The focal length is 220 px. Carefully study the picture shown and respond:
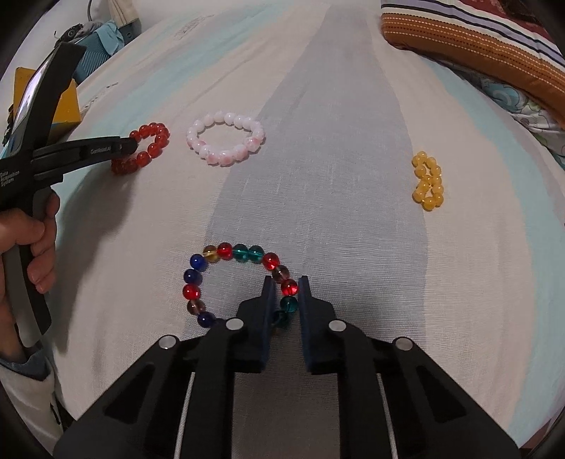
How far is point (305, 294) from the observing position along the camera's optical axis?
3.97 inches

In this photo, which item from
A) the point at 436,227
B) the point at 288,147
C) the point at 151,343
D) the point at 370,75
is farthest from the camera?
the point at 370,75

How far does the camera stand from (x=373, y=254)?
0.127 metres

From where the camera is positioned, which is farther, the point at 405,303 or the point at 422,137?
the point at 422,137

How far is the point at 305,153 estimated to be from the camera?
164mm

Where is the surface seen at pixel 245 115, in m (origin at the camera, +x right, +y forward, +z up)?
(-0.043, 0.190, 0.113)

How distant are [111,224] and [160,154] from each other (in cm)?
8.0

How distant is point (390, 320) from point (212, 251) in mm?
114

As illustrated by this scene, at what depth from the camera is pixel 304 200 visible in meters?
0.145

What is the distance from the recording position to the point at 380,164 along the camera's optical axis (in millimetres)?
160

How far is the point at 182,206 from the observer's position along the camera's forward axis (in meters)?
0.145

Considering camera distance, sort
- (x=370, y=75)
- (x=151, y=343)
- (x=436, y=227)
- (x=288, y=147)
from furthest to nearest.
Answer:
(x=370, y=75), (x=288, y=147), (x=436, y=227), (x=151, y=343)

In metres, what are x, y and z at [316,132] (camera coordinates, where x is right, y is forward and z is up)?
(0.025, 0.176, 0.085)

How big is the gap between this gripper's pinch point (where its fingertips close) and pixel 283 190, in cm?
6.6

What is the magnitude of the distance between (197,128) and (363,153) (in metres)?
0.153

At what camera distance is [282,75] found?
24.3cm

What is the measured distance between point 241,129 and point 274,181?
2.80 inches

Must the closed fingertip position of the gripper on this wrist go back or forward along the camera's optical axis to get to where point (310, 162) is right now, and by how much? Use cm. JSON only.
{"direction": "forward", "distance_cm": 3.1}

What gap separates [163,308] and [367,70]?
0.403 m

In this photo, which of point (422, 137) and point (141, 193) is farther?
point (422, 137)

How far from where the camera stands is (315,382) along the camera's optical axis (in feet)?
0.321

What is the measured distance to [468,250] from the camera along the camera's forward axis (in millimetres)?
124

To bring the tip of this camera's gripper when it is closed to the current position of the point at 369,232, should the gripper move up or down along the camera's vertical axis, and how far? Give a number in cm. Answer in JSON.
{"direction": "up", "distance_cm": 3.5}

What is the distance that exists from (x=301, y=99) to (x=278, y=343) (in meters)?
0.225

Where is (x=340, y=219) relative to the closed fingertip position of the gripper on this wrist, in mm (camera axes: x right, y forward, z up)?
(33, 9, 43)

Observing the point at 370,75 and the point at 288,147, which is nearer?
the point at 288,147

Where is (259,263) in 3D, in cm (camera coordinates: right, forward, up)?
(-1.7, 12.6, -2.0)
